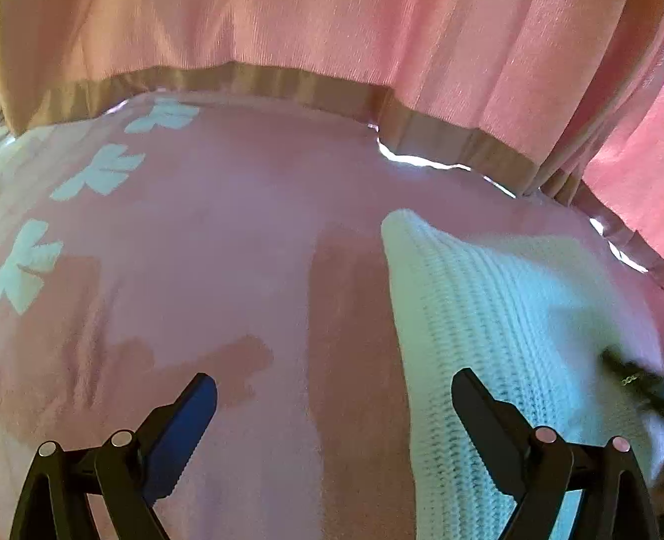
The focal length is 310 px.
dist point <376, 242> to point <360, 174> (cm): 11.1
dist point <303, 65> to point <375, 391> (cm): 39.6
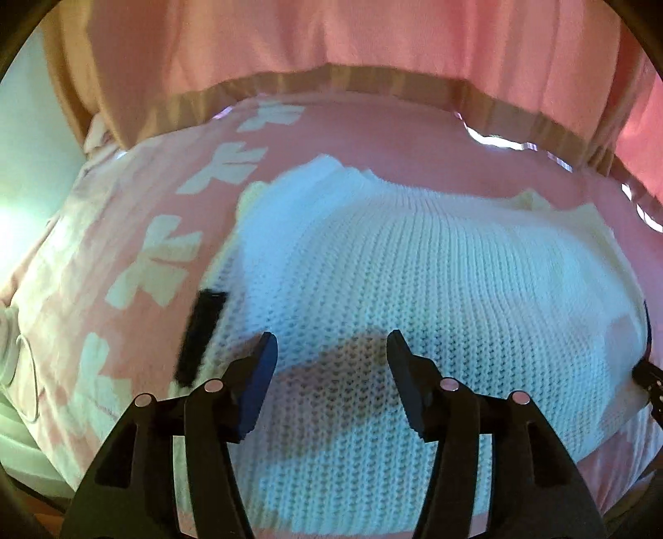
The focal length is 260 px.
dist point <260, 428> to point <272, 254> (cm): 9.4
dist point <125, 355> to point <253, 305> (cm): 13.9
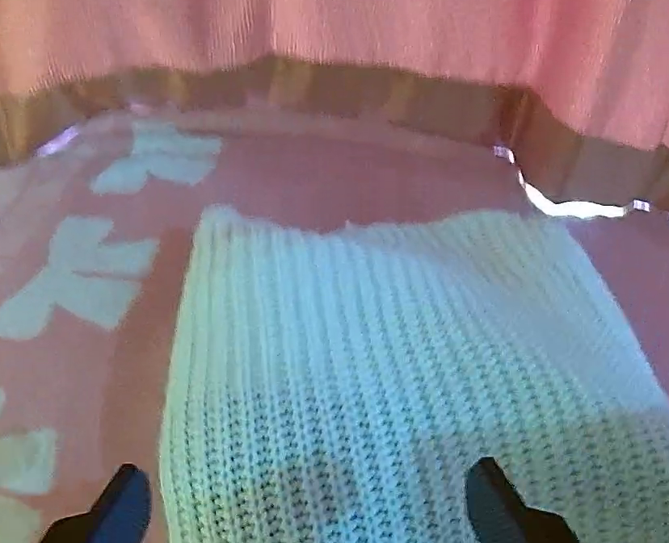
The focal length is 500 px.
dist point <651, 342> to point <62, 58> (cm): 47.7
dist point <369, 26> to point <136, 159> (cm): 21.2
